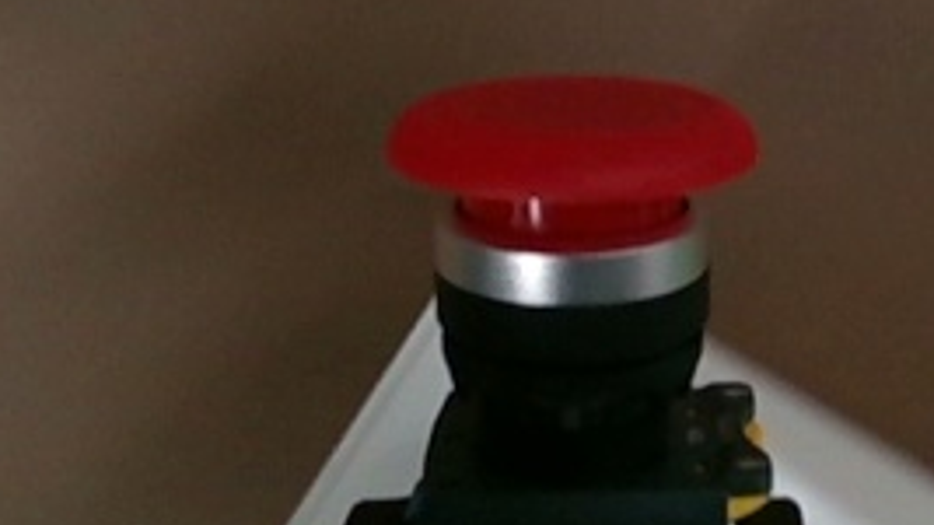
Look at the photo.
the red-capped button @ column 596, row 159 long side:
37 mm
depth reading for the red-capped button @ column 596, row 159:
133 mm
